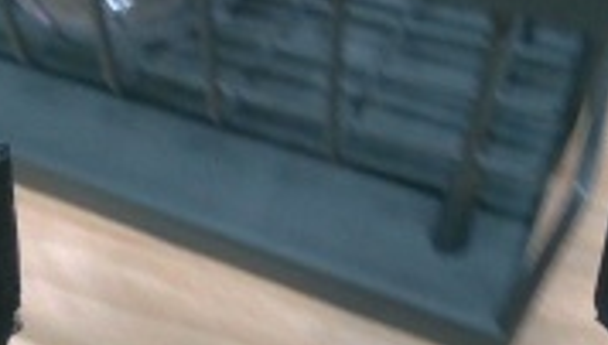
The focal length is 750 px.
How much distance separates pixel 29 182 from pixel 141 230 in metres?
0.039

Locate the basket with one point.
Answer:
(196,39)

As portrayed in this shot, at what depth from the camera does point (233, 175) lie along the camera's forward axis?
197 mm

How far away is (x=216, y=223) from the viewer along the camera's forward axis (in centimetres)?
19.0

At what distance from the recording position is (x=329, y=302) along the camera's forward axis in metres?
0.189

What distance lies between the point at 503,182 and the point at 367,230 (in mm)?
36

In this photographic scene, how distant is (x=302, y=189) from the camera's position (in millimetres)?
193

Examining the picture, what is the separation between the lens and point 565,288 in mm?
195

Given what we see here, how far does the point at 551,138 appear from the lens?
191mm

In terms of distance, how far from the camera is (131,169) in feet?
0.657

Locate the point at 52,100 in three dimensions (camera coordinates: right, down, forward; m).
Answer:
(-0.075, -0.021, 0.214)

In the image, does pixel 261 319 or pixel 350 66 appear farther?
pixel 350 66

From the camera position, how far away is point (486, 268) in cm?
17.9

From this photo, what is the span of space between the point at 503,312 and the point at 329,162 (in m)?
0.057

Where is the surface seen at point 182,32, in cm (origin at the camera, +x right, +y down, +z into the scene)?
(-3.6, -4.1, 21.4)

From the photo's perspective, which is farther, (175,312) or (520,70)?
(520,70)

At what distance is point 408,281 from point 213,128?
2.67 inches
